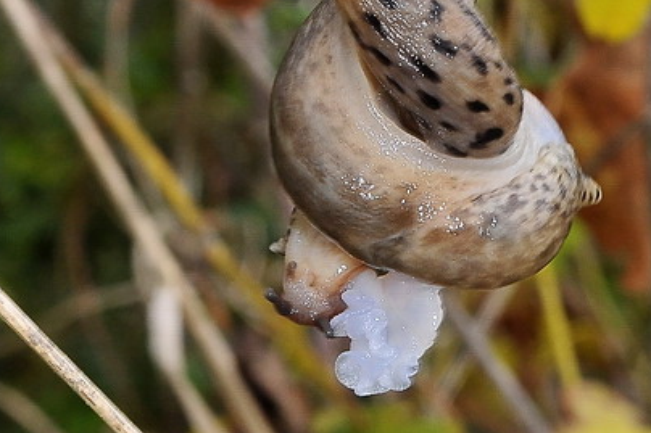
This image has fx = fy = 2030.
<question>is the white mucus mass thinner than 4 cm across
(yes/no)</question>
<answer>Yes.</answer>
